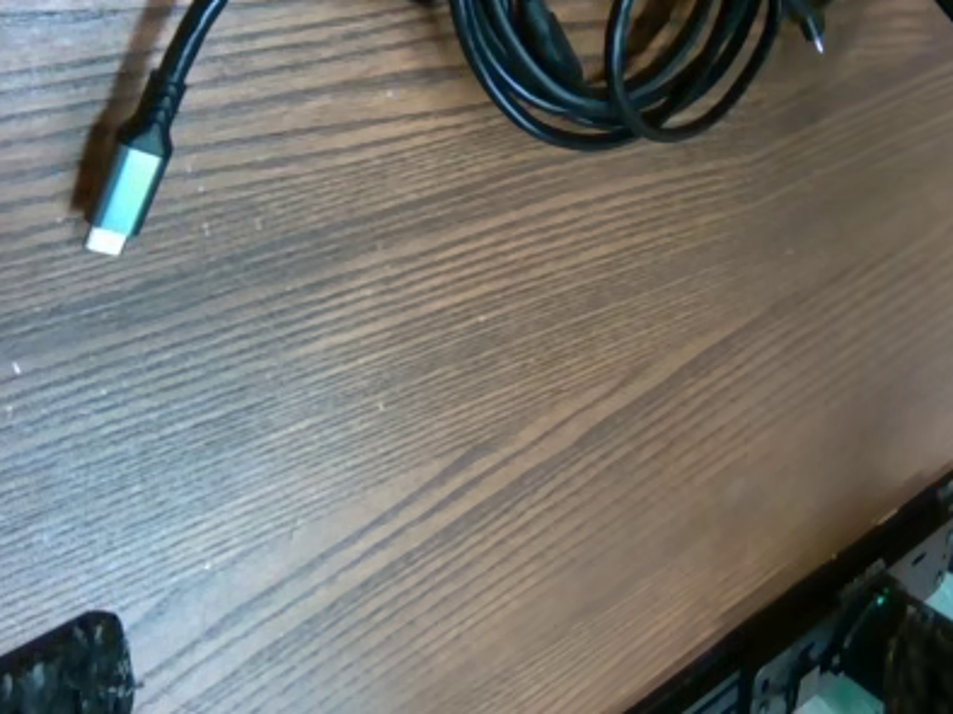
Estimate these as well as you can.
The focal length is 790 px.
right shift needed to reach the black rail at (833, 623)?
yes
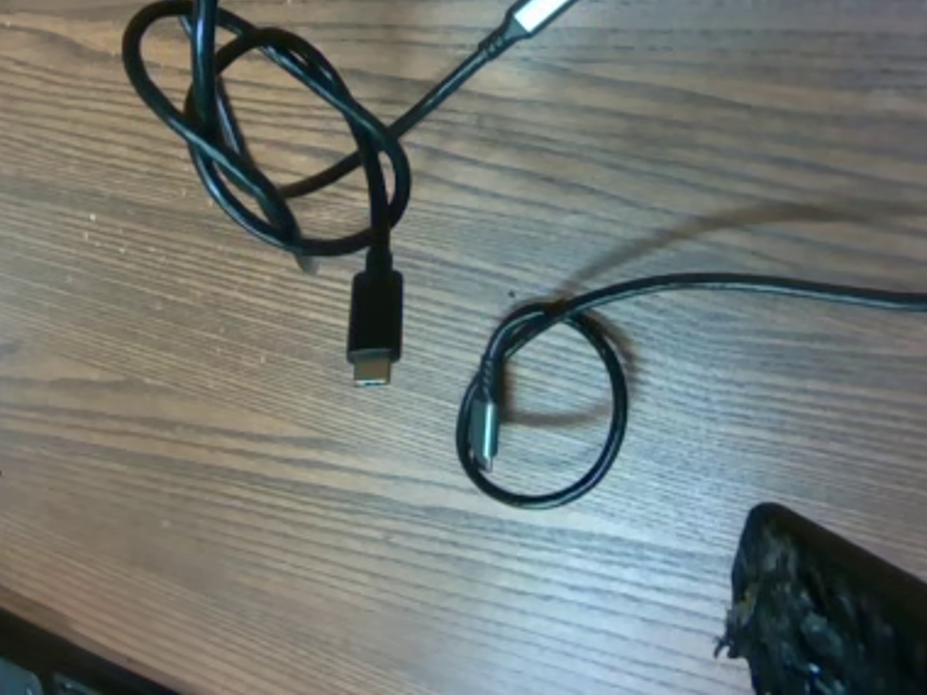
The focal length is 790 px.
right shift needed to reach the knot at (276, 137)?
no
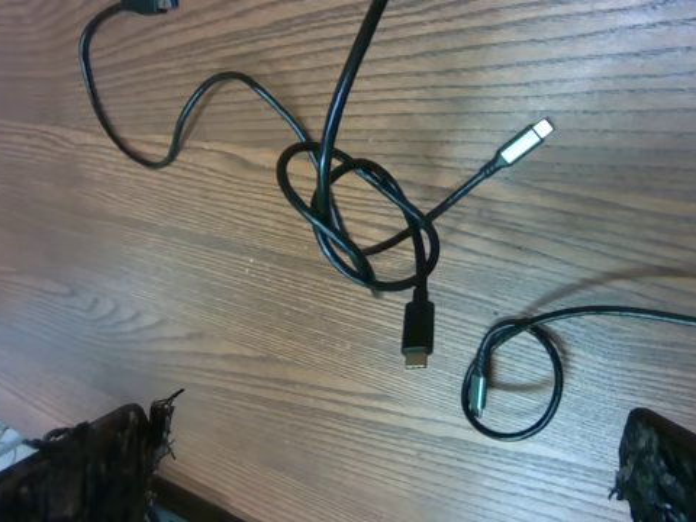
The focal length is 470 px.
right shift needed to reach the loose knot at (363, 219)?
no
